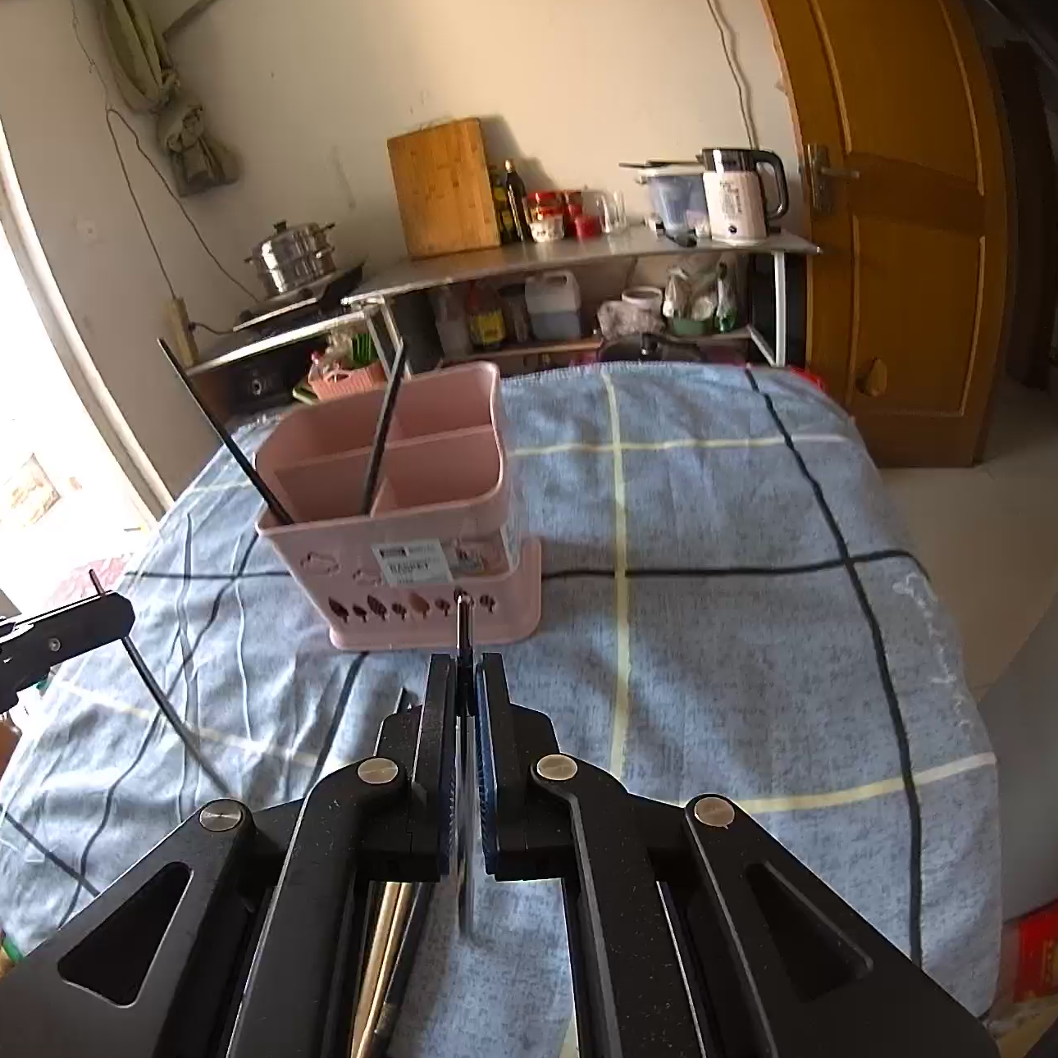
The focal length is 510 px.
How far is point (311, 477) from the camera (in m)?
0.300
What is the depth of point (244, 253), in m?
1.545
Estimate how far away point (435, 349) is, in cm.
153.9
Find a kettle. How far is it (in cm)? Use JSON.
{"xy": [733, 186], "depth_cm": 77.9}
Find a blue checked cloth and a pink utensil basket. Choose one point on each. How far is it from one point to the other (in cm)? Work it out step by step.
Blue checked cloth: pixel (738, 668), depth ~ 24.4 cm
Pink utensil basket: pixel (442, 527), depth ~ 25.7 cm
Offset in the image plane ~ 18.1 cm
Depth offset = 25.7 - 24.4 = 1.3 cm
Straight-line distance = sqrt(offset in the image plane**2 + depth offset**2) = sqrt(18.1**2 + 1.3**2) = 18.1 cm
